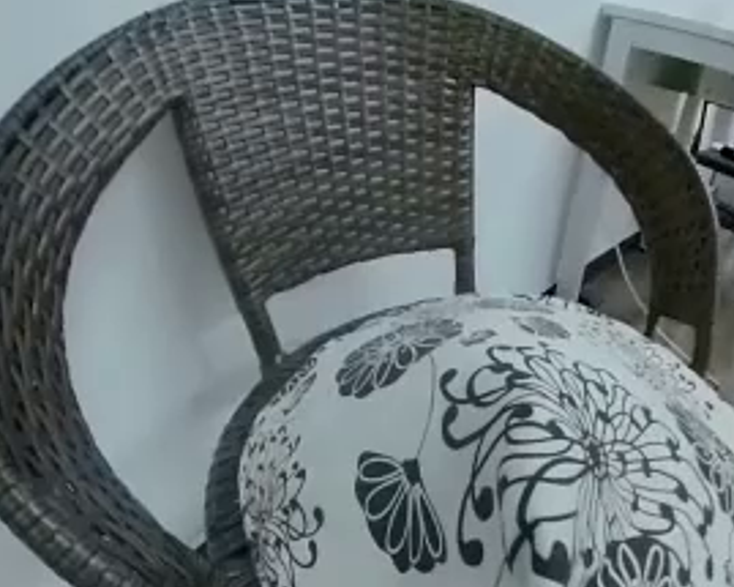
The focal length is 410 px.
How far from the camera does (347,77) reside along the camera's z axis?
39.0 centimetres

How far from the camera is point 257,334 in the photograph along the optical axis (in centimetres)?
39.0

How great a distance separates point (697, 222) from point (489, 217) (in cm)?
44.5

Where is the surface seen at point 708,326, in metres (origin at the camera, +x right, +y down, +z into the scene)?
(0.305, 0.016, 0.290)

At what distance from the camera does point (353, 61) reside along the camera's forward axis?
0.388 meters

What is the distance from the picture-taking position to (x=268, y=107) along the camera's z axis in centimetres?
36.7

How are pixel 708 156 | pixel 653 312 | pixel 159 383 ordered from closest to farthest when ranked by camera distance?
pixel 653 312 → pixel 159 383 → pixel 708 156

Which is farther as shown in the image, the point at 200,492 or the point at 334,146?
the point at 200,492

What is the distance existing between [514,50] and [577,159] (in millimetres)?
576

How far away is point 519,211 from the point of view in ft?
2.617

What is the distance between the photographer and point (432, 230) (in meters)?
0.442

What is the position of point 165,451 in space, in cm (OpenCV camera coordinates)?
(-24.2, 16.7, 47.4)

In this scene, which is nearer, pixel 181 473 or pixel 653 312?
pixel 653 312

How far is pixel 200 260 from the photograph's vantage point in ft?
1.470

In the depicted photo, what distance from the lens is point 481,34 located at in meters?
0.393

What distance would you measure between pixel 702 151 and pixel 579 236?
114.6 cm

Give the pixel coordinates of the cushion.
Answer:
[508, 457]

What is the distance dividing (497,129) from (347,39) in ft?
1.197
